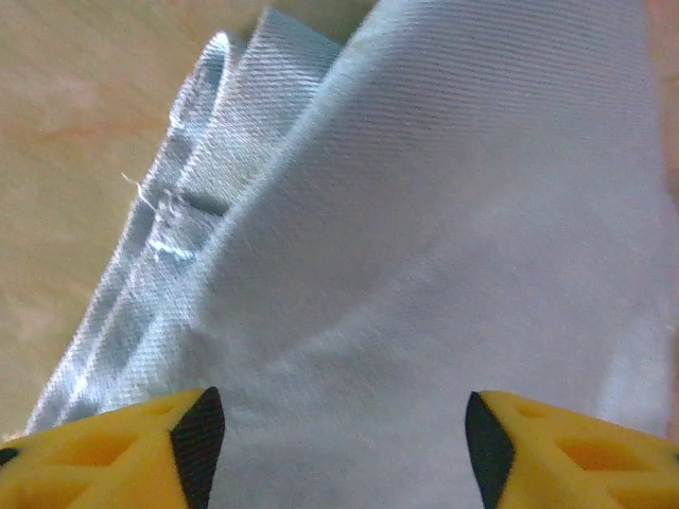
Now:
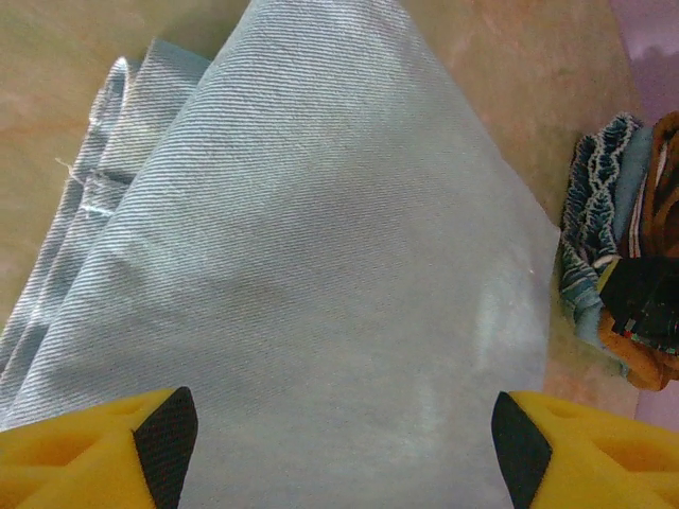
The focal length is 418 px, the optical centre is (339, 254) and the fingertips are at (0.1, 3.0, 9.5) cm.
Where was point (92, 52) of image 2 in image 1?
[182, 23]
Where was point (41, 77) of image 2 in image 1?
[112, 57]
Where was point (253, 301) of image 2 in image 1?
[362, 384]
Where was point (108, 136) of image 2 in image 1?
[194, 144]
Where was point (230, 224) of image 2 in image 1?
[346, 283]
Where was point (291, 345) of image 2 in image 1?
[404, 441]
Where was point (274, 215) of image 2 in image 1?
[400, 268]
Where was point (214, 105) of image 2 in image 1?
[352, 112]
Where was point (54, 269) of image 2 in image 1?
[109, 329]
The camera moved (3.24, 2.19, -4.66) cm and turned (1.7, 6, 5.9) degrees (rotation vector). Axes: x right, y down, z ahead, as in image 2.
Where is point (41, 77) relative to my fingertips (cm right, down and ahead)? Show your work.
In image 1: (112, 57)
Lens distortion: small
Without the rotation = (112, 57) rotated by (-1.7, -6, -5.9) degrees = (35, 87)
Disparity in y = 87 − 77 = 10 px
Pixels from centre = 87 − 254 = -167 px
Depth = (focal length × move down − pixels from centre × move ahead) / disparity = (418 × 2.19 − (-167) × (-4.66)) / 10 = (915.42 − 778.22) / 10 = 137.2 / 10 = 13.7 cm
Right of the camera ≈ -9.9 cm
Down from the camera ≈ -5.9 cm
Offset = (right, down, depth) − fingertips = (-9.9, -5.9, 13.7) − (0.1, 3.0, 9.5) = (-10.0, -8.9, 4.2) cm
Between the fingers? no
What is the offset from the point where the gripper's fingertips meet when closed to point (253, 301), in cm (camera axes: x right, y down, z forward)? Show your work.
In image 1: (362, 384)
Lens distortion: small
Without the rotation = (362, 384) rotated by (-1.7, -6, -5.9) degrees = (332, 397)
Disparity in y = 397 − 301 = 96 px
Pixels from centre = 397 − 254 = 143 px
Depth = (focal length × move down − pixels from centre × move ahead) / disparity = (418 × 2.19 − 143 × (-4.66)) / 96 = (915.42 − (-666.38)) / 96 = 1581.8 / 96 = 16.5 cm
Right of the camera = (x − centre x) × depth / focal length = (253 − 339) × 16.5 / 418 = -3.4 cm
Down from the camera = (y − centre y) × depth / focal length = (301 − 254) × 16.5 / 418 = 1.9 cm
Offset = (right, down, depth) − fingertips = (-3.4, 1.9, 16.5) − (0.1, 3.0, 9.5) = (-3.5, -1.1, 7.0) cm
Between the fingers? no
